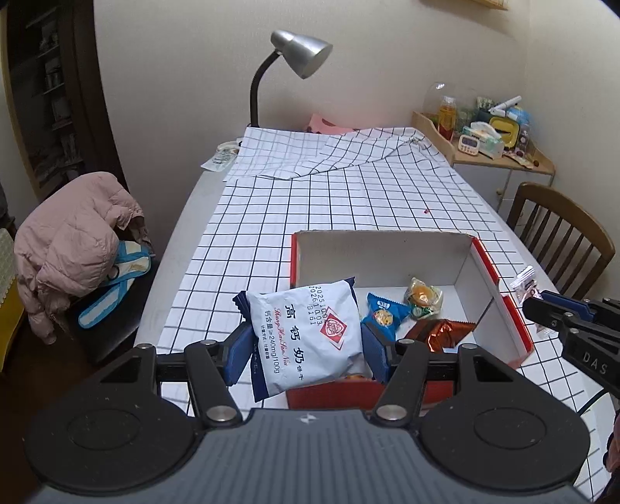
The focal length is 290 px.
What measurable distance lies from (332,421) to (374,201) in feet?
2.125

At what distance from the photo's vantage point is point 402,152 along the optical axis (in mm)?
860

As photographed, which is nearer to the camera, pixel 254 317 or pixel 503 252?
pixel 254 317

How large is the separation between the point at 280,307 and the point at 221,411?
8.1 cm

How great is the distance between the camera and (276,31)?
2.132 feet

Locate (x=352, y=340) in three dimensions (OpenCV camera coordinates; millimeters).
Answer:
(22, 41, 137)

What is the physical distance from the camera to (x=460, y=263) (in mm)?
425

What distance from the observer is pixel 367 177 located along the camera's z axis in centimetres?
75.9

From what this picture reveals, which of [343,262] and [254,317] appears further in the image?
[343,262]

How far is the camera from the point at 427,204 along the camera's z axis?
0.660 metres

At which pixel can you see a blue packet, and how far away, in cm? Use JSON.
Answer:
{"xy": [382, 314], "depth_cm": 37.4}

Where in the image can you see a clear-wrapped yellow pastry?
(422,297)

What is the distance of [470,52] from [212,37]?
3.372 ft

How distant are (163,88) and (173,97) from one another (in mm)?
62

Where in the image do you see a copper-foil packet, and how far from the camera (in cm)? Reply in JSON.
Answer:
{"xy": [442, 333], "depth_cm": 33.0}

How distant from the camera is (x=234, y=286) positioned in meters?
0.463

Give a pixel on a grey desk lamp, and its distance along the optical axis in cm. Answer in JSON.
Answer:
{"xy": [298, 54], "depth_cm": 65.1}

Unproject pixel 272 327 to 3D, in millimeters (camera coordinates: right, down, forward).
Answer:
(-17, 34, 137)

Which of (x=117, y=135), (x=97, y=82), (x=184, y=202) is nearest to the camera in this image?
(x=117, y=135)

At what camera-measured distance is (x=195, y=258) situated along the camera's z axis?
516mm

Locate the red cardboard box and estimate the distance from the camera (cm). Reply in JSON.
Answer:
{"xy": [508, 310], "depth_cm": 29.4}

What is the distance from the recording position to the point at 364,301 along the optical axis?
0.437m

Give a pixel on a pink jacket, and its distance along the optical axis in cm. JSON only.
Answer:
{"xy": [74, 240], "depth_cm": 69.1}
